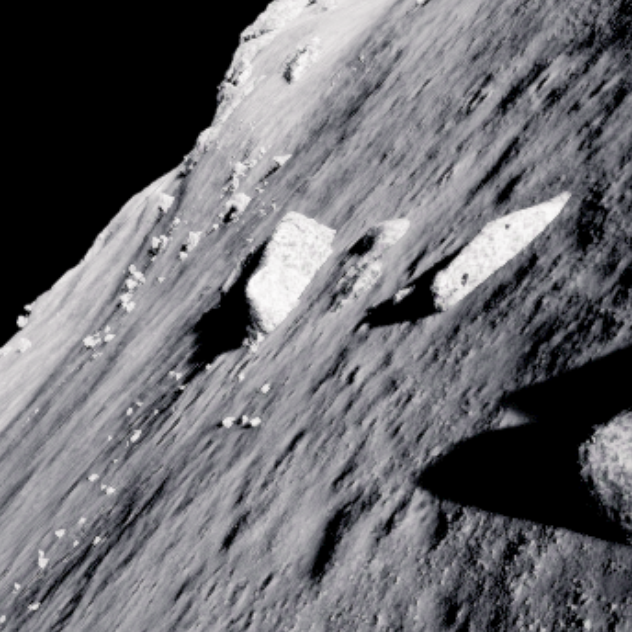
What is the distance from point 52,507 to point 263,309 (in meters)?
13.6

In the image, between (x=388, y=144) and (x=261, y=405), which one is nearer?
(x=261, y=405)

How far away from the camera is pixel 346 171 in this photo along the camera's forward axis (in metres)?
34.4

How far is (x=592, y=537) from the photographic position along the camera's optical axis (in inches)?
234

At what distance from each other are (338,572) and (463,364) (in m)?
4.19

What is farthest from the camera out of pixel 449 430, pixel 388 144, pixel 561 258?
pixel 388 144

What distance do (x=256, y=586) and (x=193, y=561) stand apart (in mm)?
2688

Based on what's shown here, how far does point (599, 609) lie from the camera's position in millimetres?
5286

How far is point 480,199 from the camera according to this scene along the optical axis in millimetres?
15978

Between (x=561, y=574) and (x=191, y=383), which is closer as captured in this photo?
(x=561, y=574)

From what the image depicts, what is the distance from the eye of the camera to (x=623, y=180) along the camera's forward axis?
11388 millimetres

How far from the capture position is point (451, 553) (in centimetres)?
713

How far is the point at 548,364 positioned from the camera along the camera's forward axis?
8760 mm

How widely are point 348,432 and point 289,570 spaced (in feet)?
10.1

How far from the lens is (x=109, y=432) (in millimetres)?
27496

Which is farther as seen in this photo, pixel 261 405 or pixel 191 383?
pixel 191 383

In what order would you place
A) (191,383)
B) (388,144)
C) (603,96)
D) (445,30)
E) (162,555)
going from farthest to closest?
(445,30) > (388,144) > (191,383) > (603,96) > (162,555)

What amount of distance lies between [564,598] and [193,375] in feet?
65.6

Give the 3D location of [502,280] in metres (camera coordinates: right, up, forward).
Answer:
(3.48, 0.58, 11.75)

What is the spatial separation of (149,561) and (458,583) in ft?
29.0

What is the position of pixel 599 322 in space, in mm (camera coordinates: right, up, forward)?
(3905, -165, 8670)

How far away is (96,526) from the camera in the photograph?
17765 millimetres

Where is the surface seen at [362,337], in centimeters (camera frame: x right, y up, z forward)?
(108, -60, 1444)
